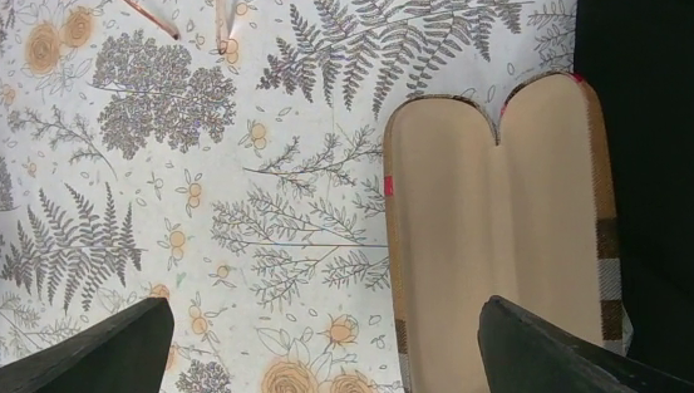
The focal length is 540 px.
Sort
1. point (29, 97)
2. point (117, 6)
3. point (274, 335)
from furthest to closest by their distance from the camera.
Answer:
point (29, 97) > point (117, 6) > point (274, 335)

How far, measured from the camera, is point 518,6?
288mm

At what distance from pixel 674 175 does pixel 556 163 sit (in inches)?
1.99

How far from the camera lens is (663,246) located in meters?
0.25

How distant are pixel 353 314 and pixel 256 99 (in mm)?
147

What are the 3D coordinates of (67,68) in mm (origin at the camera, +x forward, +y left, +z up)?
(413, 214, 97)

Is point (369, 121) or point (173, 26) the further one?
point (173, 26)

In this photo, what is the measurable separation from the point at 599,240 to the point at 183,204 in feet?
0.84

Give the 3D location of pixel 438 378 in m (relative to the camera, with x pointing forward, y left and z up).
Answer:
(0.256, -0.044, -0.088)

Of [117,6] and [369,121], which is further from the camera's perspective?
[117,6]

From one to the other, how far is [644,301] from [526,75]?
0.12 metres

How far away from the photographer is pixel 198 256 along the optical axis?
36.0 centimetres

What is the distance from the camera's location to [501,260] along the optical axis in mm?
284

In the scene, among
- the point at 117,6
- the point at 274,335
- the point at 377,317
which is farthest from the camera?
the point at 117,6

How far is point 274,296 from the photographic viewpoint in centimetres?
33.6

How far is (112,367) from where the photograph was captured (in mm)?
106

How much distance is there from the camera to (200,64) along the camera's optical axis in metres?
0.36

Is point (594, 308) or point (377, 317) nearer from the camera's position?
point (594, 308)

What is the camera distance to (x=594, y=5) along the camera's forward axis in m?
0.27

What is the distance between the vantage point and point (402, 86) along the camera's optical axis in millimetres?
310

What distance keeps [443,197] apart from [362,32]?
0.12 meters

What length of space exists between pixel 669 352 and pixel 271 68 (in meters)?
0.26

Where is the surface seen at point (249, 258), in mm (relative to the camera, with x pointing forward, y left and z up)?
(345, 63, -40)
